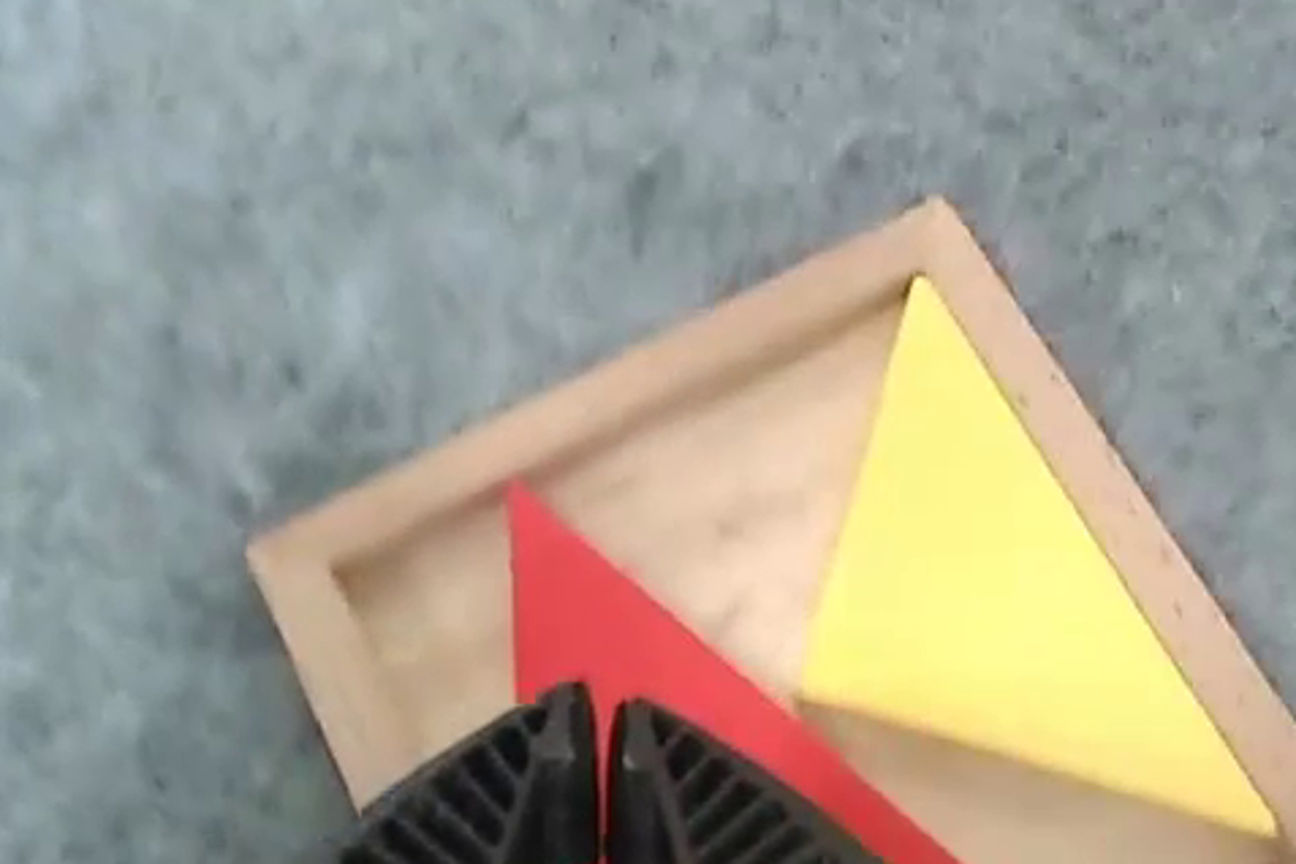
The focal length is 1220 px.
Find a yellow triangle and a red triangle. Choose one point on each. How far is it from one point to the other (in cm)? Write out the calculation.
Yellow triangle: at (993, 590), depth ≈ 18.0 cm
Red triangle: at (590, 607), depth ≈ 18.3 cm
Difference across the image ≈ 5.9 cm
Depth difference = 18.3 - 18.0 = 0.3 cm
Straight-line distance = √(difference across the image² + depth difference²) = √(5.9² + 0.3²) = 5.9 cm
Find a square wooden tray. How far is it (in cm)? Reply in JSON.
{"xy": [316, 590], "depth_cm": 18.4}
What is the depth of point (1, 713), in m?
0.187
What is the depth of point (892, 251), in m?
0.196
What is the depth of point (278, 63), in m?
0.214
